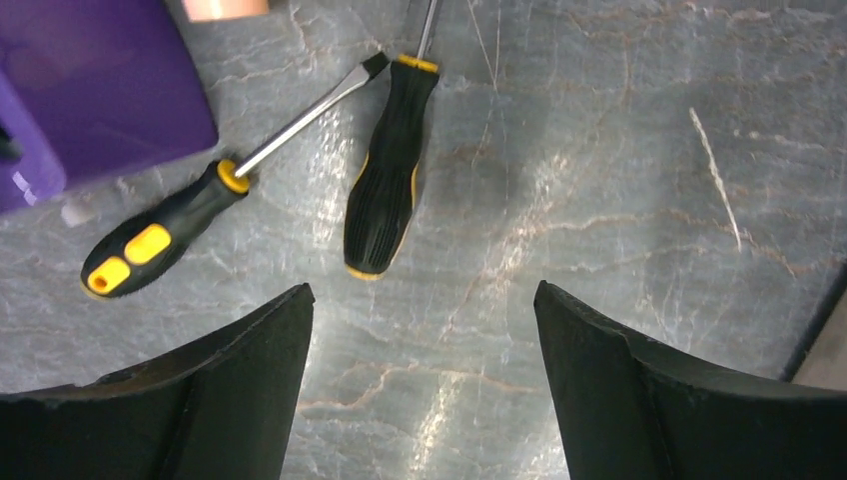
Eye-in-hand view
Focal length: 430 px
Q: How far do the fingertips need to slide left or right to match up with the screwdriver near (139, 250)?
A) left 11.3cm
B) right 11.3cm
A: A)
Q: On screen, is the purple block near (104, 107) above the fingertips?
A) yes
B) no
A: A)
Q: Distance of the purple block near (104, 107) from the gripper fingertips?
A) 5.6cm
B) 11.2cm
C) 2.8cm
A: B)
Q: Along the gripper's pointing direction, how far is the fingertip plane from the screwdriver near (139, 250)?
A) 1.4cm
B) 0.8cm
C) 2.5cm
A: C)
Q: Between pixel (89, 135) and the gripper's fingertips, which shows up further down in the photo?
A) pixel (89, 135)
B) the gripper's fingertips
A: B)
